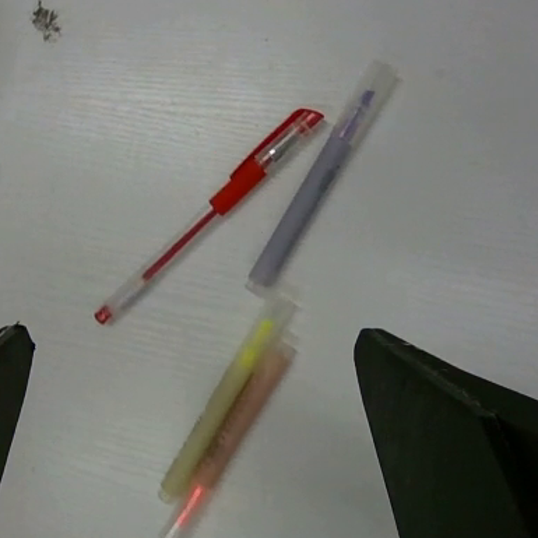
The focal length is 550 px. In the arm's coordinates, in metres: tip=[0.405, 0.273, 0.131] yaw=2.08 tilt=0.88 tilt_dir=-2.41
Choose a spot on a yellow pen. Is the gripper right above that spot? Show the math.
Yellow pen: at (275, 315)
Going straight down, the gripper lands at: (257, 305)
Gap right in the image ≈ 0.009 m
Gap up in the image ≈ -0.005 m
Image right, in the arm's axes = (cos(yaw), sin(yaw)) = (cos(2.08), sin(2.08)) = (-0.487, 0.873)
Image up, in the arm's axes = (-sin(yaw), cos(yaw)) = (-0.873, -0.487)
Move = gap right × image right + gap up × image up = 0.009 × (-0.487, 0.873) + (-0.005) × (-0.873, -0.487) = (0.000, 0.010) m
Goal = tip + move = (0.405, 0.273) + (0.000, 0.010) = (0.405, 0.283) m
Distance to move = √(0.000² + 0.010²) = 0.010 m
Lined up (within 0.02 m)? 0.010 < 0.02, so yes
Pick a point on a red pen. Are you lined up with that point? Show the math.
Red pen: at (282, 140)
Going straight down, the gripper lands at: (257, 305)
Gap right in the image ≈ 0.013 m
Gap up in the image ≈ 0.077 m
Image right, in the arm's axes = (cos(yaw), sin(yaw)) = (cos(2.08), sin(2.08)) = (-0.487, 0.873)
Image up, in the arm's axes = (-sin(yaw), cos(yaw)) = (-0.873, -0.487)
Move = gap right × image right + gap up × image up = 0.013 × (-0.487, 0.873) + 0.077 × (-0.873, -0.487) = (-0.074, -0.026) m
Goal = tip + move = (0.405, 0.273) + (-0.074, -0.026) = (0.331, 0.247) m
Distance to move = √((-0.074)² + (-0.026)²) = 0.078 m
Lined up (within 0.02 m)? 0.078 ≥ 0.02, so no
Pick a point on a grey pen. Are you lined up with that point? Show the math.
Grey pen: at (379, 83)
Going straight down, the gripper lands at: (257, 305)
Gap right in the image ≈ 0.057 m
Gap up in the image ≈ 0.101 m
Image right, in the arm's axes = (cos(yaw), sin(yaw)) = (cos(2.08), sin(2.08)) = (-0.487, 0.873)
Image up, in the arm's axes = (-sin(yaw), cos(yaw)) = (-0.873, -0.487)
Move = gap right × image right + gap up × image up = 0.057 × (-0.487, 0.873) + 0.101 × (-0.873, -0.487) = (-0.116, 0.001) m
Goal = tip + move = (0.405, 0.273) + (-0.116, 0.001) = (0.289, 0.274) m
Distance to move = √((-0.116)² + 0.001²) = 0.116 m
Lined up (within 0.02 m)? 0.116 ≥ 0.02, so no
